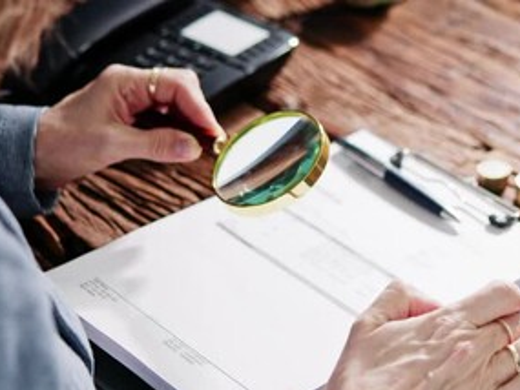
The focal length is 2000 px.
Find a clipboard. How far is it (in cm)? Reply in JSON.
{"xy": [469, 205], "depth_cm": 157.2}
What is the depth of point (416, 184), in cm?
158.3
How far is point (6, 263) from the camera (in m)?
1.250
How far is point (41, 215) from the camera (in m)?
1.629
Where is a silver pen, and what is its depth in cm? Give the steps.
Location: (398, 181)
Edges: (336, 139), (458, 219)
Span in pixels = sqrt((458 - 336)^2 + (219 - 139)^2) = 146 px
Real span ≈ 11.6 cm
Depth = focal length * real span / span in pixels = 2000 * 11.6 / 146 = 158.9 cm
